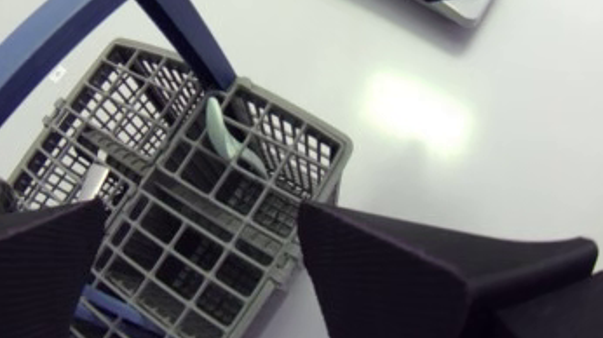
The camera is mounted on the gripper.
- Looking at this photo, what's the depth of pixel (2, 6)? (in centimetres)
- 39.5 centimetres
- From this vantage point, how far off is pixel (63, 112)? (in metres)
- 0.184 metres
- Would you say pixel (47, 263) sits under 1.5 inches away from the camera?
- No
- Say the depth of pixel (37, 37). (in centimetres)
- 8.1 centimetres
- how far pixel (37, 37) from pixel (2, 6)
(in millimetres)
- 498 millimetres
